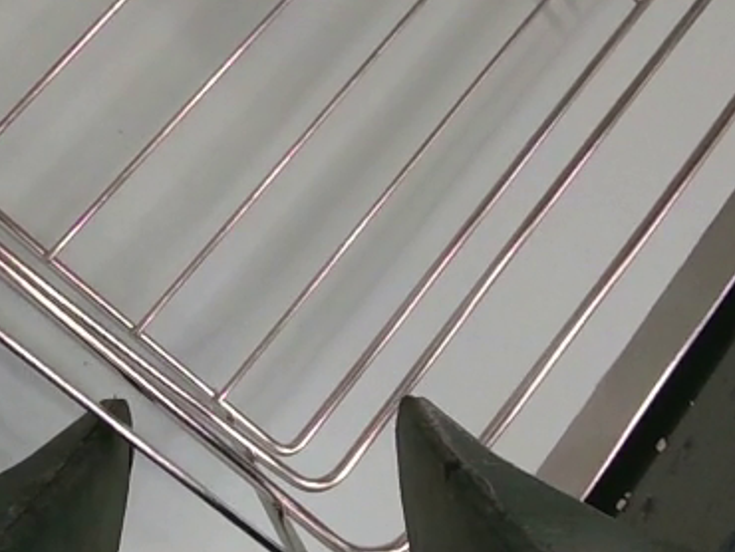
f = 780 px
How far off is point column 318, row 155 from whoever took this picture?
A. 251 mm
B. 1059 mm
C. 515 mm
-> A
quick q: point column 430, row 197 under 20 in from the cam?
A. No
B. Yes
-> B
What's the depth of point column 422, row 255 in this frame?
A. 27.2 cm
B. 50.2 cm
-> A
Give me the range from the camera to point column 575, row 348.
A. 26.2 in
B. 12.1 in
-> B
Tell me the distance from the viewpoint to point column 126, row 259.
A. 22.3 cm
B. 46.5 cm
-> A
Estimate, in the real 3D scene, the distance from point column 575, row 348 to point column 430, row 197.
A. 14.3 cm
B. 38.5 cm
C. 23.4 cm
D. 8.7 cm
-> D
